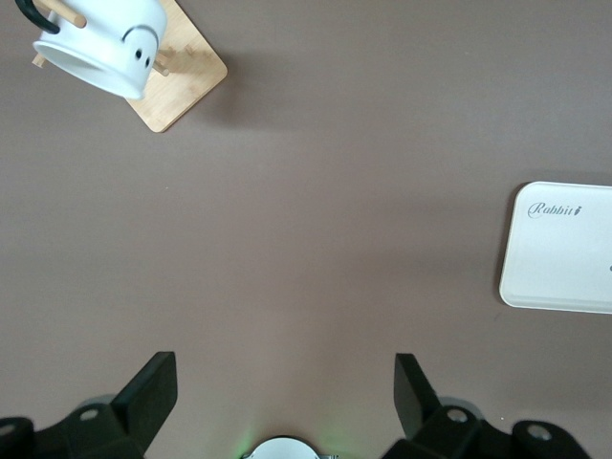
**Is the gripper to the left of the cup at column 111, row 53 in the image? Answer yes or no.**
no

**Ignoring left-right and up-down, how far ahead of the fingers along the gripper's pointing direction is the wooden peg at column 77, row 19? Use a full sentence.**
The forward distance from the fingertips along the approach axis to the wooden peg at column 77, row 19 is 0.126 m.

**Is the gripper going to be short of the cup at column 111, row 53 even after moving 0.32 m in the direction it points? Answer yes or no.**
no

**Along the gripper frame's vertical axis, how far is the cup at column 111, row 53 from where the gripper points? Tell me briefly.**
Move the gripper 0.203 m up.

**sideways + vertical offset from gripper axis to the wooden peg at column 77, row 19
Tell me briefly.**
You'd move 0.161 m left and 0.210 m up.

